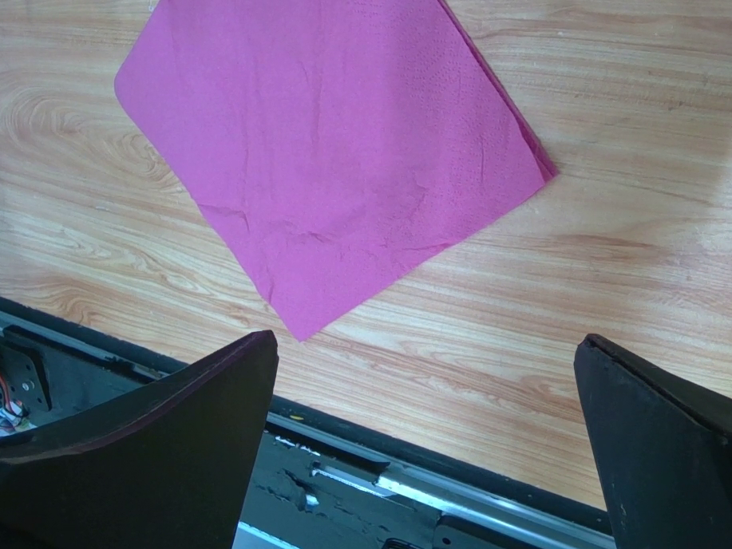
How much space is there between your fingertips and the napkin at [327, 156]? No need to be exact. Answer in a sentence.
The gap between the jaw tips and the napkin at [327, 156] is about 17 centimetres.

